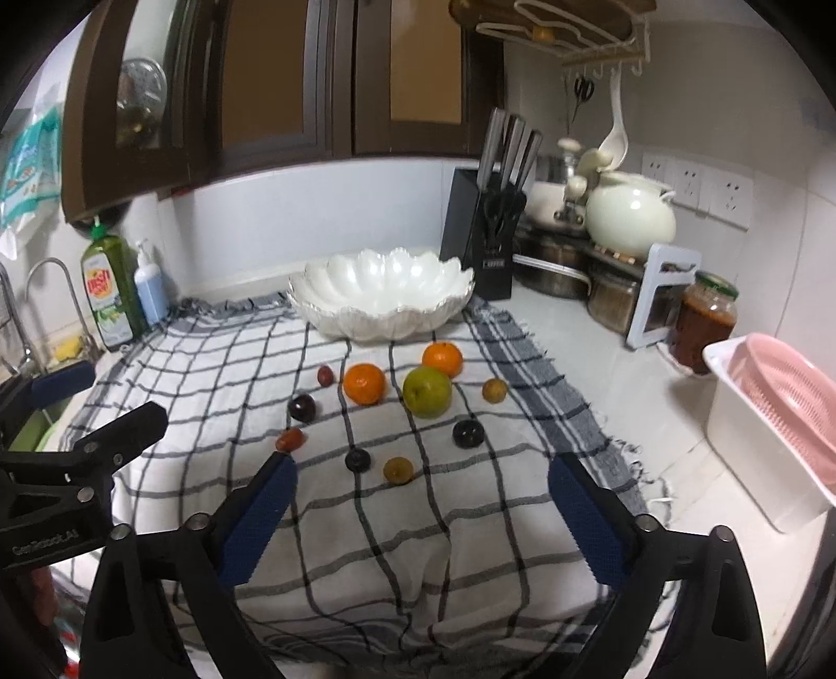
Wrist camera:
### Tap the jar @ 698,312 on its left side, camera view. Does the jar end up farther or closer, relative to the knife block @ 474,213?
Farther.

### Would the green apple need a longer hook than the knife block @ 474,213 to pull it in to the camera?
No.

### To centre the jar in the photo, should the camera be panned right or left?
Right.

